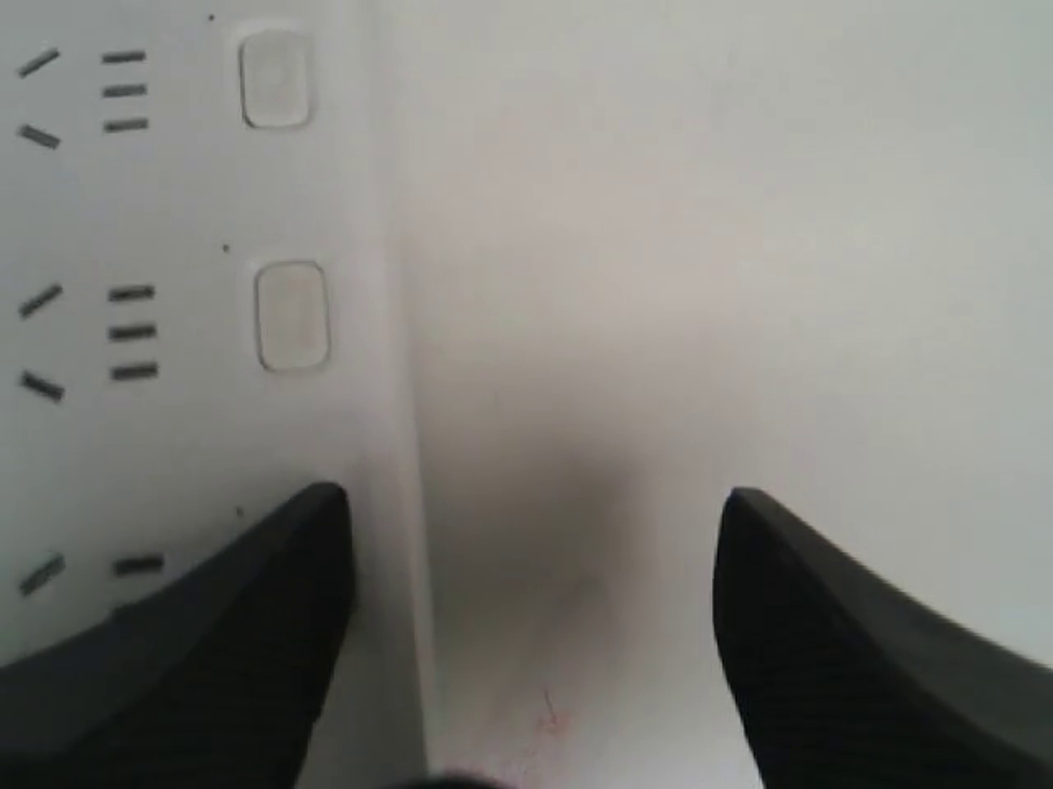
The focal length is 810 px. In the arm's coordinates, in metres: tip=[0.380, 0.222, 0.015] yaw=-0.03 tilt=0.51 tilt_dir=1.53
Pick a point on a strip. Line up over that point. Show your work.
Strip: at (50, 295)
Spot straight below the gripper: (527, 567)
Offset right in the image ≈ -0.077 m
Offset up in the image ≈ 0.043 m
Image right, in the arm's axes = (cos(yaw), sin(yaw)) = (cos(-0.03), sin(-0.03)) = (1.000, -0.030)
Image up, in the arm's axes = (-sin(yaw), cos(yaw)) = (0.030, 1.000)
Move = offset right × image right + offset up × image up = -0.077 × (1.000, -0.030) + 0.043 × (0.030, 1.000) = (-0.076, 0.045) m
New position = tip + move = (0.380, 0.222) + (-0.076, 0.045) = (0.304, 0.267) m
Distance to move = √((-0.076)² + 0.045²) = 0.088 m
Lined up to begin with (within 0.02 m)? 0.088 ≥ 0.02, so no
